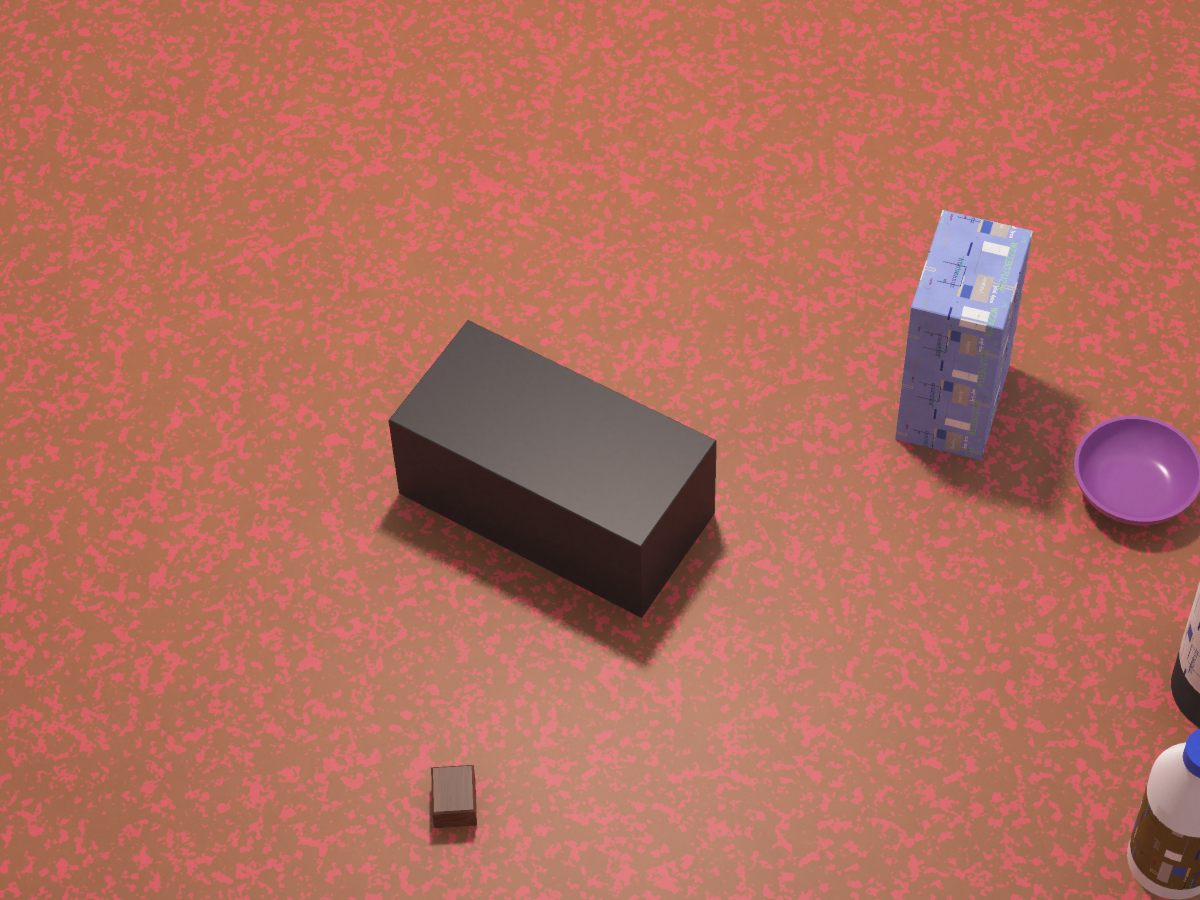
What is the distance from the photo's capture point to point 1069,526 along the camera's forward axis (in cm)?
201.9

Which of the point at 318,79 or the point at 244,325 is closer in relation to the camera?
the point at 244,325

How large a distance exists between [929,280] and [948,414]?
122mm

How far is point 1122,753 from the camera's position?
191.3cm

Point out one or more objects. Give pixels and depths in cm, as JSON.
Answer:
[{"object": "box", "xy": [554, 467], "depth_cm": 194.1}]

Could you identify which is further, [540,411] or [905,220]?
[905,220]

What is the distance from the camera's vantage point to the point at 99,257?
2.177 m

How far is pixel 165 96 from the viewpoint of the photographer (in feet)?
7.451

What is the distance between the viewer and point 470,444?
6.409ft

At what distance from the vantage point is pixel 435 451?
6.441 ft

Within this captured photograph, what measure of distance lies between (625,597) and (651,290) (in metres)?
0.290

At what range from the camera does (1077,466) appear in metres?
2.015

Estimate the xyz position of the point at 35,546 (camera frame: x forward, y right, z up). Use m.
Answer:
(2.026, -0.413, -0.071)

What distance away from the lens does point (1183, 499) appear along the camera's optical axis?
2013mm

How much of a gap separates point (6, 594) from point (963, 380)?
0.707 meters

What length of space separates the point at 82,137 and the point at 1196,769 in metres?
1.048

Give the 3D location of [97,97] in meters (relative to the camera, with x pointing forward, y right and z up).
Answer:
(2.272, -0.412, 0.289)
